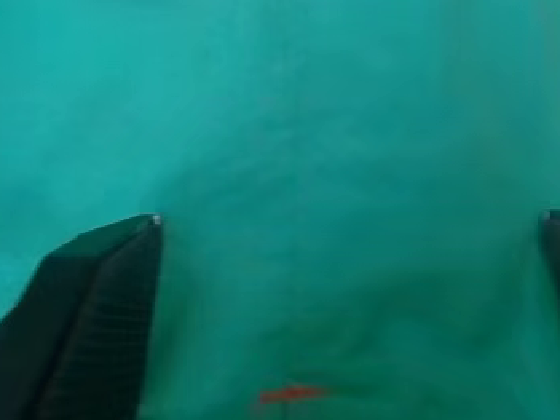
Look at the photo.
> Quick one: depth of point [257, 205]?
The camera sees point [257, 205] at a depth of 4.0 in.
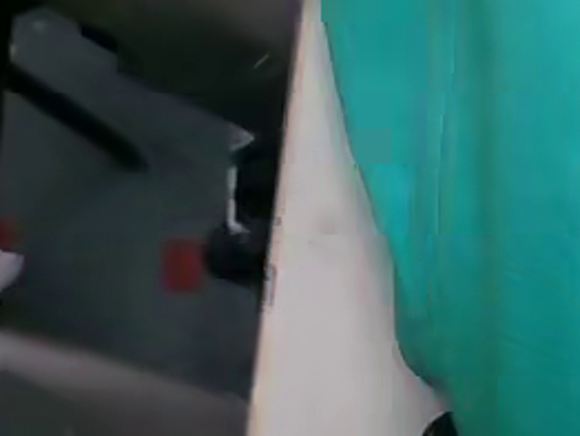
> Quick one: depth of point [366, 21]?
The camera sees point [366, 21] at a depth of 4.9 in.
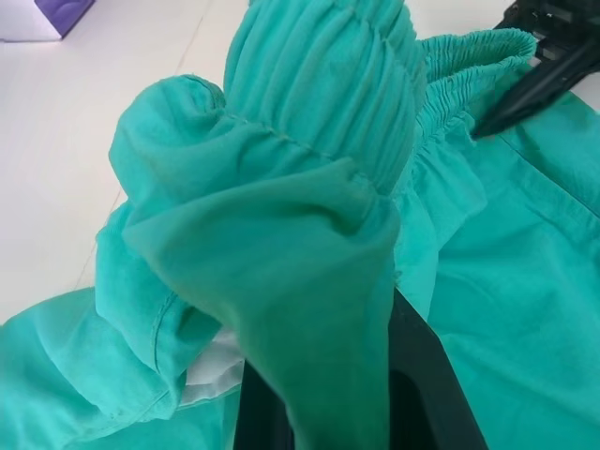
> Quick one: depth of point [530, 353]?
The camera sees point [530, 353] at a depth of 6.5 in.
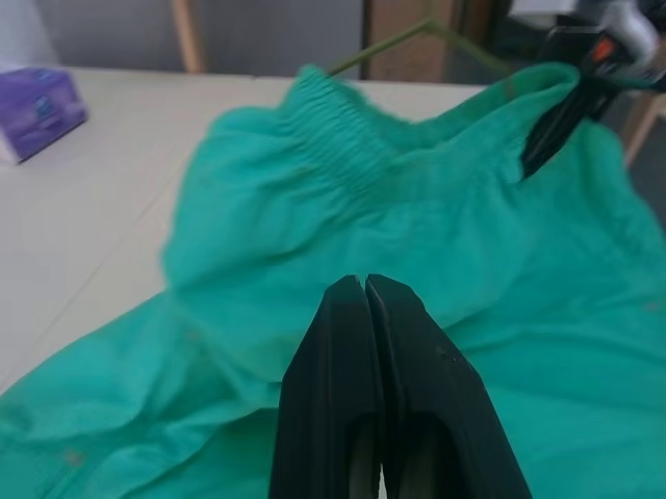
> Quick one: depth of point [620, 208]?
The camera sees point [620, 208] at a depth of 10.0 in.
